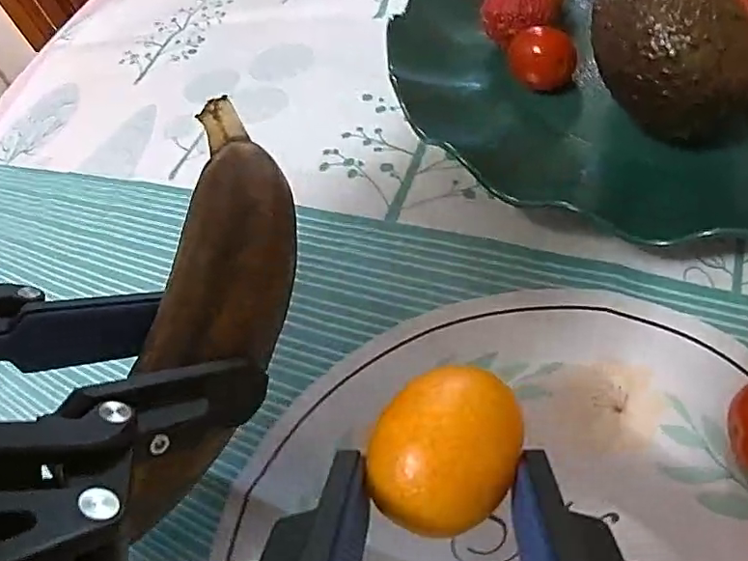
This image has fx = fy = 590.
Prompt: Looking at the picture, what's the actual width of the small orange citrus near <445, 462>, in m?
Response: 0.030 meters.

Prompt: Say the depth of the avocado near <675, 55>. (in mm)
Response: 167 millimeters.

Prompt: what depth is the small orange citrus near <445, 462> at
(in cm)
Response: 10.8 centimeters.

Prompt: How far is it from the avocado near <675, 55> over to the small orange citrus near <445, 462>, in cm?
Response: 14.7 centimeters.

